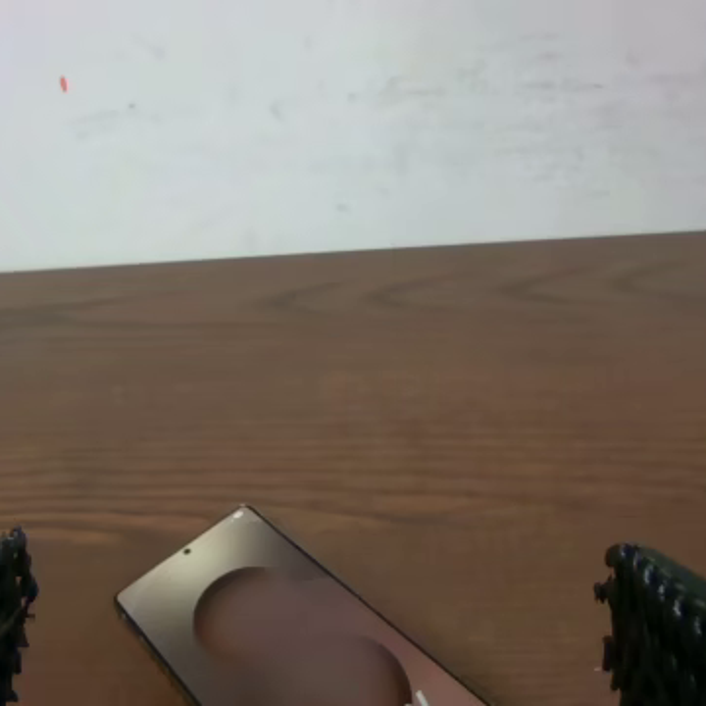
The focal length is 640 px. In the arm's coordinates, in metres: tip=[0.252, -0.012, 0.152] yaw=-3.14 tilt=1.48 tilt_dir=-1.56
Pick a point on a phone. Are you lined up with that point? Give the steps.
Phone: at (259, 630)
Where the gripper would land if it went straight down: below the image
Error right in the image ≈ -0.036 m
Error up in the image ≈ 0.099 m
Image right, in the arm's axes = (cos(yaw), sin(yaw)) = (cos(-3.14), sin(-3.14)) = (-1.000, -0.002)
Image up, in the arm's axes = (-sin(yaw), cos(yaw)) = (0.002, -1.000)
Move = error right × image right + error up × image up = -0.036 × (-1.000, -0.002) + 0.099 × (0.002, -1.000) = (0.036, -0.099) m
New position = tip + move = (0.252, -0.012) + (0.036, -0.099) = (0.288, -0.111) m
Distance to move = √(0.036² + (-0.099)²) = 0.105 m
Lined up (within 0.02 m)? 0.105 ≥ 0.02, so no
